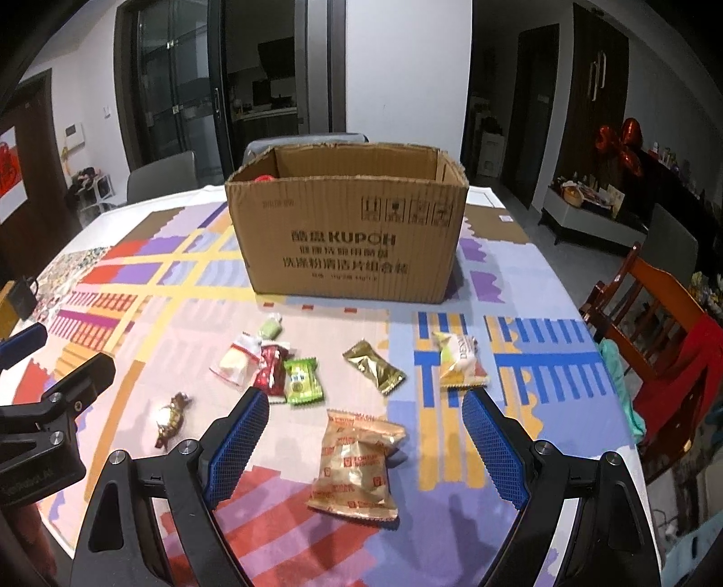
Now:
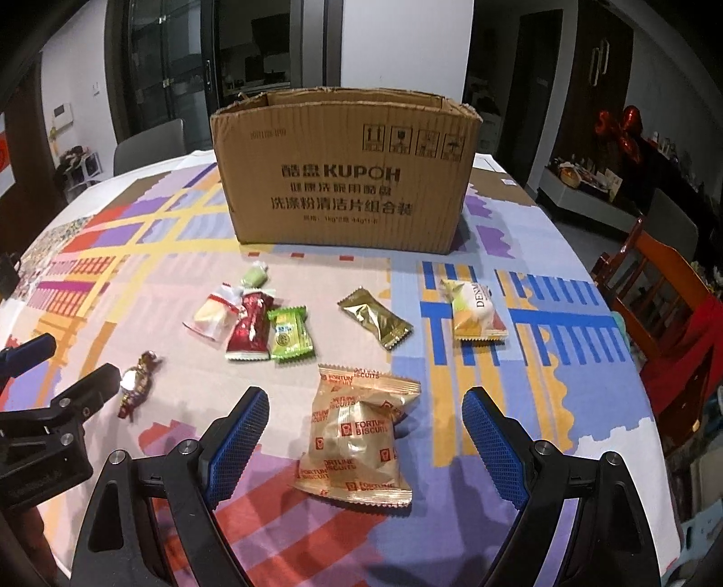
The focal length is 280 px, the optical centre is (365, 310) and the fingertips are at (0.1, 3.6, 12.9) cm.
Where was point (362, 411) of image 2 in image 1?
[360, 448]
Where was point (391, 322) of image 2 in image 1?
[387, 372]
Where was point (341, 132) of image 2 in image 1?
[342, 204]
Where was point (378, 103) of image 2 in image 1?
[374, 176]
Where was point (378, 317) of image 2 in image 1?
[377, 367]
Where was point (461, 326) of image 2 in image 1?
[445, 376]
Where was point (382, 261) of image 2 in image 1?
[382, 312]
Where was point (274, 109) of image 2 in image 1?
[282, 182]
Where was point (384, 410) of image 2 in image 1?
[377, 447]
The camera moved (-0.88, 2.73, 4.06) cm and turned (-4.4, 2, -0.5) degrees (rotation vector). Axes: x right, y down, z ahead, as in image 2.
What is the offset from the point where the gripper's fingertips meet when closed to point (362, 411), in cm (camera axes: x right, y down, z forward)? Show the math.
Match in image 1: (360, 448)
Lens distortion: small
Corrected for the turn = (360, 448) rotated by (4.4, -2, 0.5) degrees = (349, 422)
Shift in x = 349 - 362 = -13 px
Pixels from centre = 349 - 365 = -16 px
Depth = (focal length * move right - pixels from centre * move ahead) / shift = (280 * (-0.88) - (-16) * 4.06) / (-13) = (-246.4 - (-64.96)) / (-13) = -181.44 / (-13) = 14.0 cm
Right of the camera ~ -0.2 cm
Down from the camera ~ 5.2 cm
From the fingertips = (right, down, depth) - fingertips = (-0.2, 5.2, 14.0) - (0.1, 3.6, 12.9) = (-0.3, 1.6, 1.1) cm
Between the fingers? maybe
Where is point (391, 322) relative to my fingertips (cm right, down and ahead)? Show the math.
Match in image 1: (387, 372)
Lens distortion: small
Corrected for the turn = (387, 372) rotated by (4.4, -2, 0.5) degrees = (377, 350)
Shift in y = 350 - 322 = 28 px
Pixels from centre = 350 - 310 = 40 px
Depth = (focal length * move down - pixels from centre * move ahead) / shift = (280 * 2.73 - 40 * 4.06) / 28 = (764.4 - 162.4) / 28 = 602 / 28 = 21.5 cm
Right of the camera = (x - centre x) * depth / focal length = (391 - 365) * 21.5 / 280 = 2.0 cm
Down from the camera = (y - centre y) * depth / focal length = (322 - 310) * 21.5 / 280 = 0.9 cm
From the fingertips = (right, down, depth) - fingertips = (2.0, 0.9, 21.5) - (0.1, 3.6, 12.9) = (1.9, -2.7, 8.6) cm
Between the fingers? no
